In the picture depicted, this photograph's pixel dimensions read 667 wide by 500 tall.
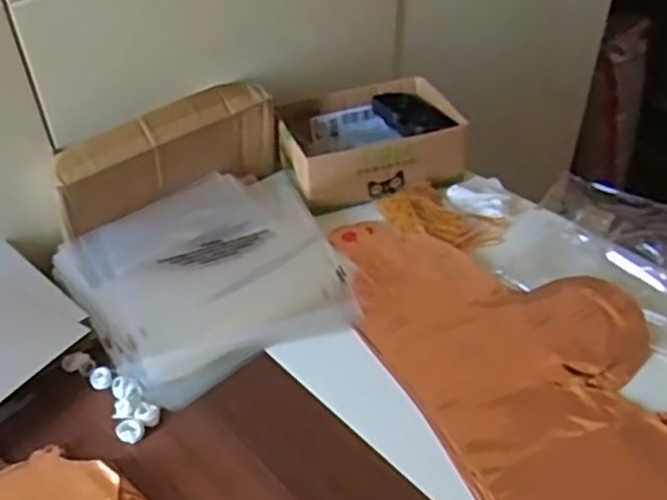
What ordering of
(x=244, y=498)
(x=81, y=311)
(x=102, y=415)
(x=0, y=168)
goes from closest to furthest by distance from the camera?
1. (x=244, y=498)
2. (x=102, y=415)
3. (x=81, y=311)
4. (x=0, y=168)

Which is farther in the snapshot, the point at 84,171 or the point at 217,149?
the point at 217,149

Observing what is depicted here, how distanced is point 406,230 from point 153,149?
26.7 centimetres

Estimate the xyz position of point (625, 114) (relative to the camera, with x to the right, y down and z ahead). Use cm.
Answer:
(72.5, -33.2, 190.6)

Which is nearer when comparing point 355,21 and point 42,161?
point 42,161

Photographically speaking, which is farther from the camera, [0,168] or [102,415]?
[0,168]

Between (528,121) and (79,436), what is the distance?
1.079m

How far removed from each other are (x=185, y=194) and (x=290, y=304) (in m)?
0.198

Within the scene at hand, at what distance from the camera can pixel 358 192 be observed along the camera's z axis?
77.2 cm

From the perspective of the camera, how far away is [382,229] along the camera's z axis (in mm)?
738

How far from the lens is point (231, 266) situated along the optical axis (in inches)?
26.37

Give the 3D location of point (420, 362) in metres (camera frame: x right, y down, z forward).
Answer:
(0.074, 0.098, 0.618)

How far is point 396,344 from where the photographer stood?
63.2 cm

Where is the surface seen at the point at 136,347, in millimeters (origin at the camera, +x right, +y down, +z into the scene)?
(-171, 85, 598)

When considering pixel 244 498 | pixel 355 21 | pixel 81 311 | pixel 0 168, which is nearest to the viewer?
pixel 244 498

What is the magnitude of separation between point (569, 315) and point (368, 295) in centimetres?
17.5

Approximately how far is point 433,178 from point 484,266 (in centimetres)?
13.6

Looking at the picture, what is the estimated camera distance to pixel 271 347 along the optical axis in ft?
2.039

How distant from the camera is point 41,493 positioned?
0.505m

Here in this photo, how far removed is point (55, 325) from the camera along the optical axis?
626mm

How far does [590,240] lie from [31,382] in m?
0.532

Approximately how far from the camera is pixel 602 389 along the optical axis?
1.899 ft

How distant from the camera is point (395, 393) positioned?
1.908 ft
